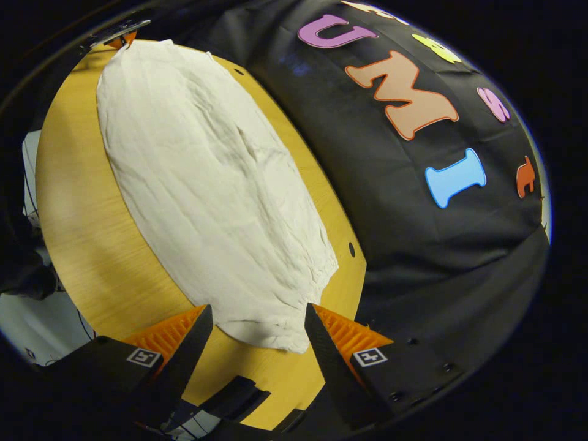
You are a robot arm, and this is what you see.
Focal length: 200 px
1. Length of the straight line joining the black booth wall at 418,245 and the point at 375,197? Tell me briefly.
About 300mm.
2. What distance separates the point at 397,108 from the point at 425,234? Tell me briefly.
548mm
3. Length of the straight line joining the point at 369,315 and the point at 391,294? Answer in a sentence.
My estimate is 159mm.
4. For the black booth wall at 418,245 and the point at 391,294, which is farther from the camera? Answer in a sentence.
The point at 391,294 lies farther out.
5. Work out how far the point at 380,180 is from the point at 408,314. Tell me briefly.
Looks like 657mm.
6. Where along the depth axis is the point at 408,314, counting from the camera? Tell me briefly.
678mm from the camera.
